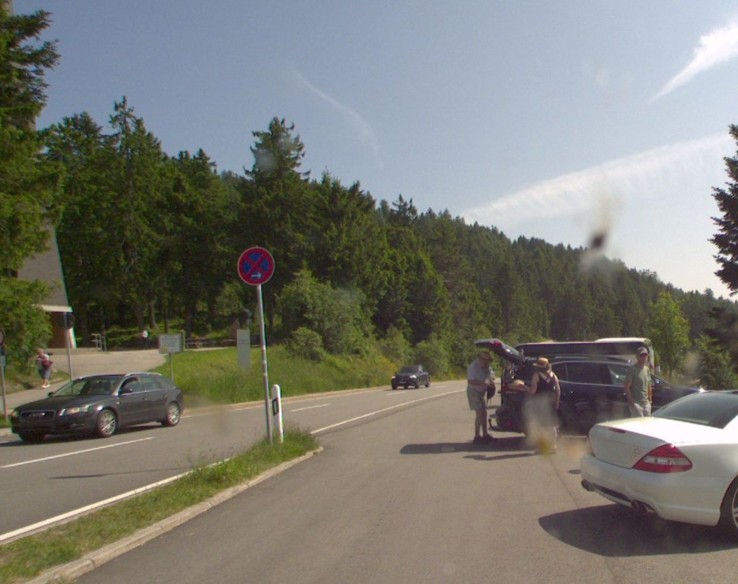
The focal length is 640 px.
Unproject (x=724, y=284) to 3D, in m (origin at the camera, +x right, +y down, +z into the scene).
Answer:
(12.17, -0.43, 19.78)

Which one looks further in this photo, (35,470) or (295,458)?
(35,470)

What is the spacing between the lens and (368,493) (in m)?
7.53

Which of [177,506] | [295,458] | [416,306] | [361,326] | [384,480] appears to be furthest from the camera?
[416,306]

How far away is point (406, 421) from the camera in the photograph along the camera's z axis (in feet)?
54.4

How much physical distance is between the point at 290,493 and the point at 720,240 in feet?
57.8

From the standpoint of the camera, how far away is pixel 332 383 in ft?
149

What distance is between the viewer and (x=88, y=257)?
6705 cm

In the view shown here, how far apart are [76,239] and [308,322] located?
25063 millimetres

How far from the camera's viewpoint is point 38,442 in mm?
16698

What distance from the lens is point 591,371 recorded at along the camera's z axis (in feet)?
38.3

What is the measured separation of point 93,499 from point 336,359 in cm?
4257

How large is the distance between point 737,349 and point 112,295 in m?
56.9

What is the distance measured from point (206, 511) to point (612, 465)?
14.1ft

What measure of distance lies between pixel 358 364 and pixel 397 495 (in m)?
49.3

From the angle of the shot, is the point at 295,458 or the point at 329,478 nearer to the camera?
the point at 329,478

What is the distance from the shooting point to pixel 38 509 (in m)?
7.93

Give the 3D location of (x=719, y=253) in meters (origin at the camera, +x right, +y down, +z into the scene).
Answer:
(12.19, -1.51, 20.20)

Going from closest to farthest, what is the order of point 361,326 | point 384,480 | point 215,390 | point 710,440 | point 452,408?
point 710,440 → point 384,480 → point 452,408 → point 215,390 → point 361,326

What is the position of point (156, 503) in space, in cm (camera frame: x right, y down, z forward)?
(-207, 218, 731)

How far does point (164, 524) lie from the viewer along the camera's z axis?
6590 millimetres

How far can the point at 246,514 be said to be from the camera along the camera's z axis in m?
6.98
